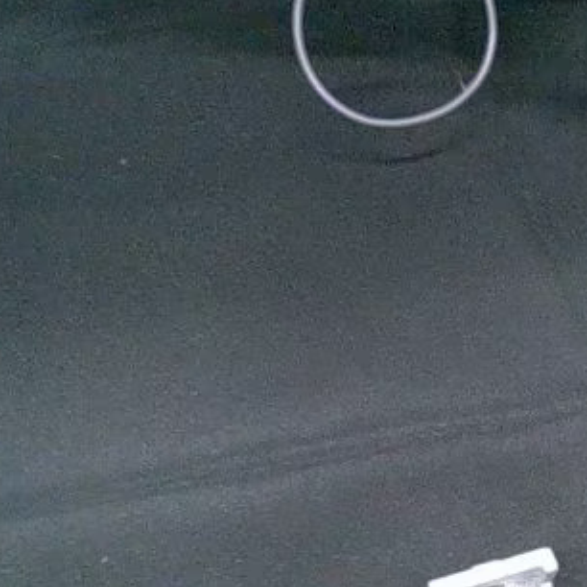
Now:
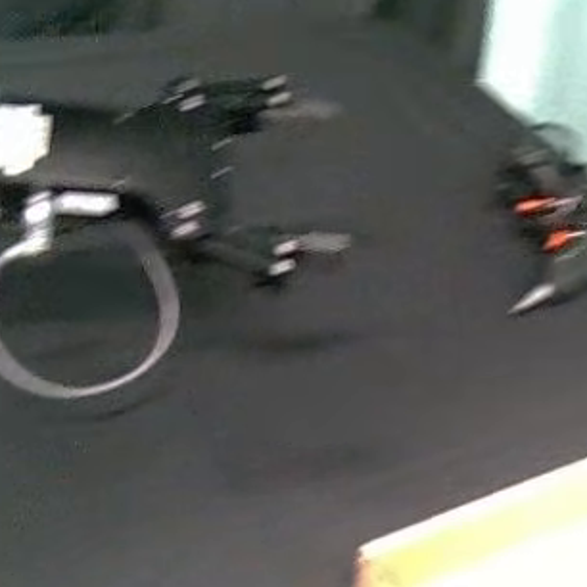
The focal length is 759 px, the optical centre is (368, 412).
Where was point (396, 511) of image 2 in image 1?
out of view
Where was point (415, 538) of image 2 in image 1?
out of view
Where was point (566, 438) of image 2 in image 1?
out of view
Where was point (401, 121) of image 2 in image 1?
out of view
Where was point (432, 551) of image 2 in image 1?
out of view
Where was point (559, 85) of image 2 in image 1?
out of view
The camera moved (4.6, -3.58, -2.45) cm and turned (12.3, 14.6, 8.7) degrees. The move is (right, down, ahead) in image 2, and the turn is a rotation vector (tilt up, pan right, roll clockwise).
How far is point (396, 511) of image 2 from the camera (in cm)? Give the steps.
In image 1: out of view, so can't triangulate
Estimated depth ≈ 35.0 cm
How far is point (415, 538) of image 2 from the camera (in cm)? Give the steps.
In image 1: out of view, so can't triangulate
Estimated depth ≈ 29.7 cm
